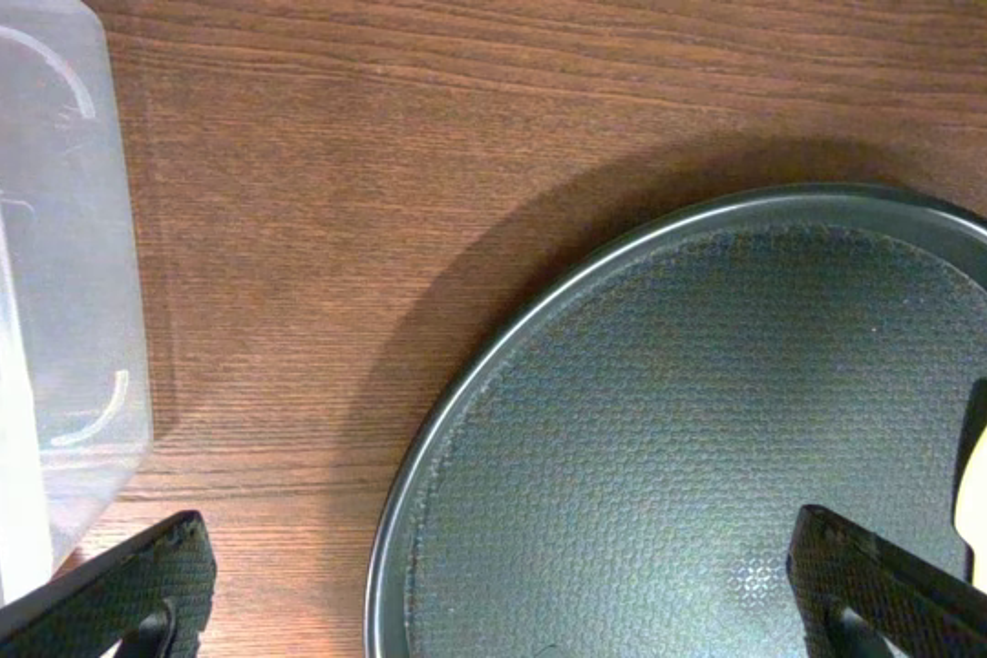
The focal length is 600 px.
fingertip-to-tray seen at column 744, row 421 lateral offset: Right by 11 cm.
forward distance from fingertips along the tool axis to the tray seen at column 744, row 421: 15 cm.
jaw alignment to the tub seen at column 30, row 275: Left by 16 cm / up by 0 cm.
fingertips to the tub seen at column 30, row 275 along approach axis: 11 cm.
